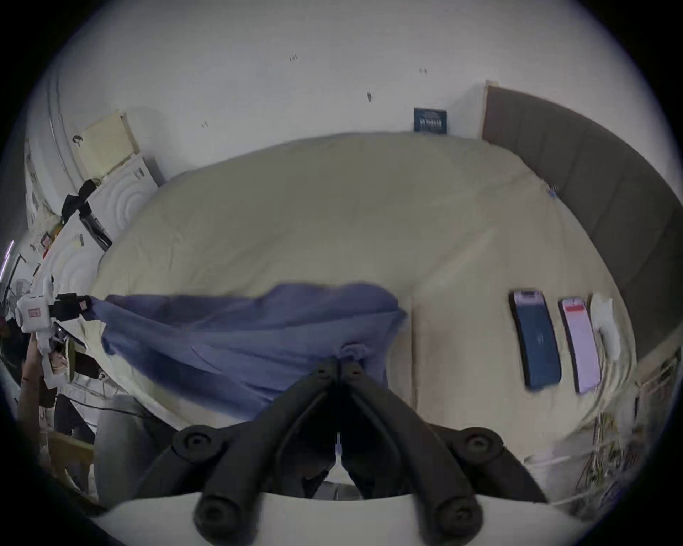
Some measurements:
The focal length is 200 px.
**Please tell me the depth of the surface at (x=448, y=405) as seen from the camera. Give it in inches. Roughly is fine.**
7 in

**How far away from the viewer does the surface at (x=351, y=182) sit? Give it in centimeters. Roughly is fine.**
46 cm

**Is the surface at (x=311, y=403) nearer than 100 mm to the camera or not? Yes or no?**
yes

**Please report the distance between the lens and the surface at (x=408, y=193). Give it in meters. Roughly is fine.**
0.40 m

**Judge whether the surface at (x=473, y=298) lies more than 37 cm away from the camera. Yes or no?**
no

